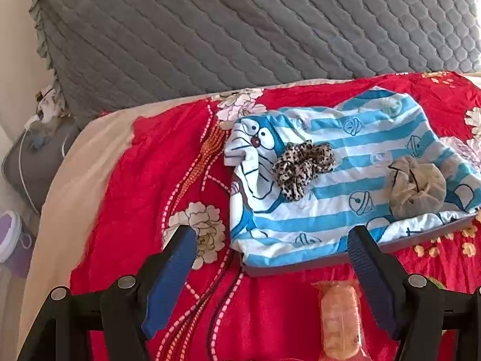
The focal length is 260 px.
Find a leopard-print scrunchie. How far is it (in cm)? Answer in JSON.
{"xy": [302, 166], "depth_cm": 34.6}
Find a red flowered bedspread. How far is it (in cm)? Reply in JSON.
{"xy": [145, 166], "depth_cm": 40.5}
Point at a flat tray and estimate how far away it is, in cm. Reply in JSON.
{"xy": [320, 261], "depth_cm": 27.2}
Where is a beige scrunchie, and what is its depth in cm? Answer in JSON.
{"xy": [416, 185], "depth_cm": 29.3}
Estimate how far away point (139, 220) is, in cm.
32.5
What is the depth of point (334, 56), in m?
0.59
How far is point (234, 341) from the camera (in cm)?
22.7
